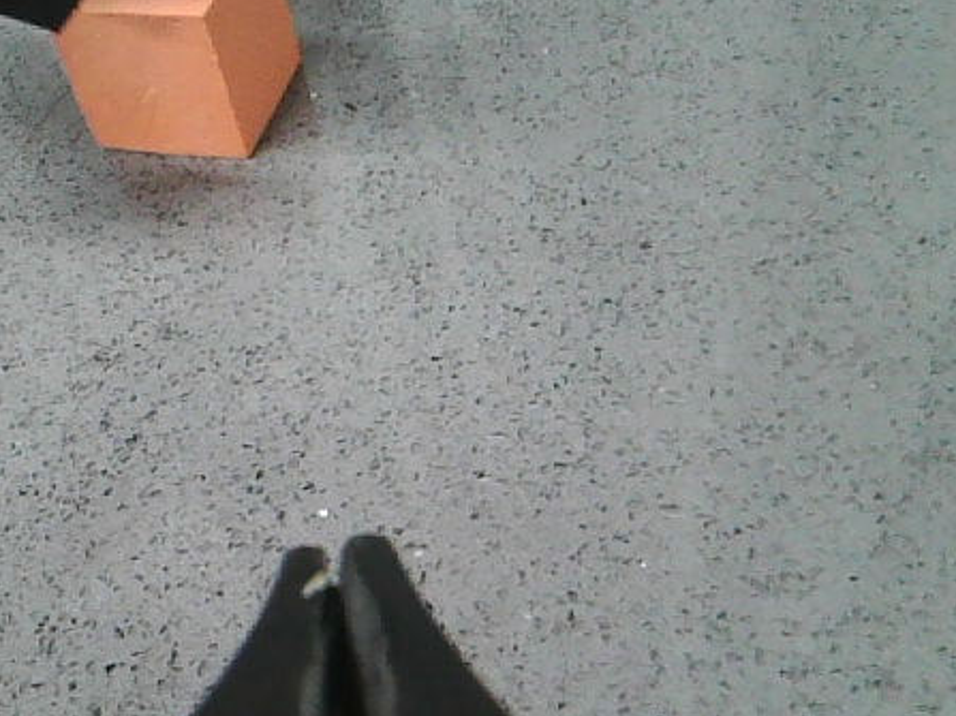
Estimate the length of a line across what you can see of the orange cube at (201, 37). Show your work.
Real size ≈ 8.9 cm
Endpoints: (58, 37), (296, 37)
Apparent size = 296 - 58 = 238 px
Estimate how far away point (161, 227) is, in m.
0.363
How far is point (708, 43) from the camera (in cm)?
37.3
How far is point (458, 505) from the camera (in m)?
0.269
